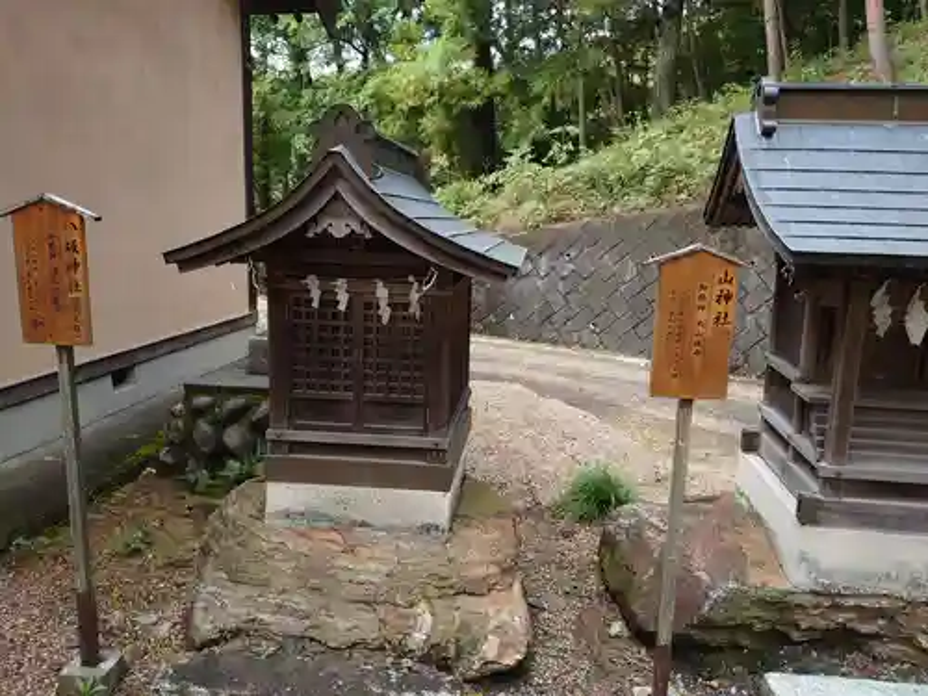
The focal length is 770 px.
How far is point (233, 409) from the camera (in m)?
7.797
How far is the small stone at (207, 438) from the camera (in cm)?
772.3
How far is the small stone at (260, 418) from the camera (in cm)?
777.0
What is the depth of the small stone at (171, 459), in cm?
784.8
